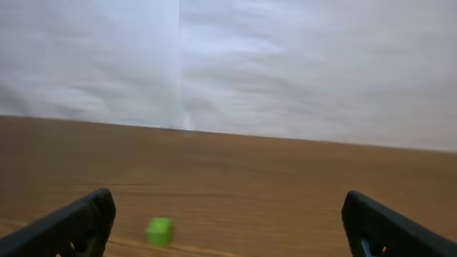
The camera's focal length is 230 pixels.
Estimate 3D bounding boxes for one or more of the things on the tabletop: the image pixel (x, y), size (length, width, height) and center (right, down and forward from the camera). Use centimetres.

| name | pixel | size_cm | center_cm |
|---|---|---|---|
| green cube | [158, 231] | [3.0, 2.7, 2.4] | [-9.7, 14.8, 33.0] |

